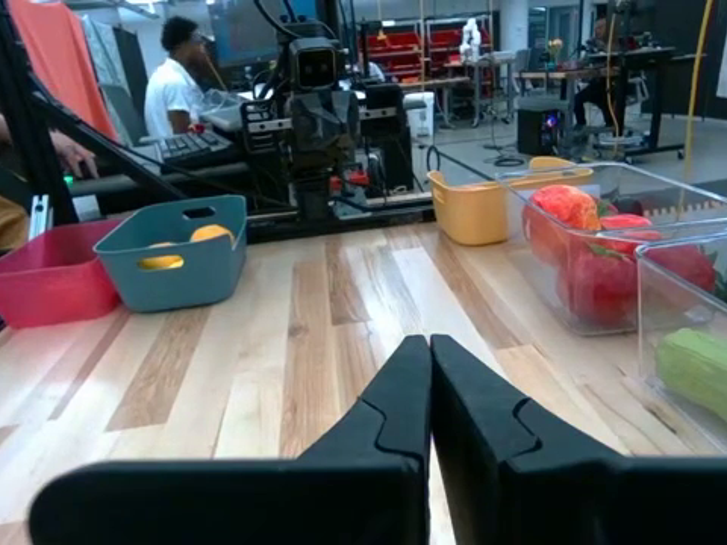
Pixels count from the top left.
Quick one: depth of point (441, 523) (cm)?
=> Around 26.4 centimeters.
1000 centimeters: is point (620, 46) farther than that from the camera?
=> No.
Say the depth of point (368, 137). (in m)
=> Around 0.596 meters.
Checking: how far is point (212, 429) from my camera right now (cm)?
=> Around 35.6 centimeters.
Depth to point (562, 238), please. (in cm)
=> Around 41.9 centimeters.
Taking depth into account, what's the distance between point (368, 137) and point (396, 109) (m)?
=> Around 0.046 meters.
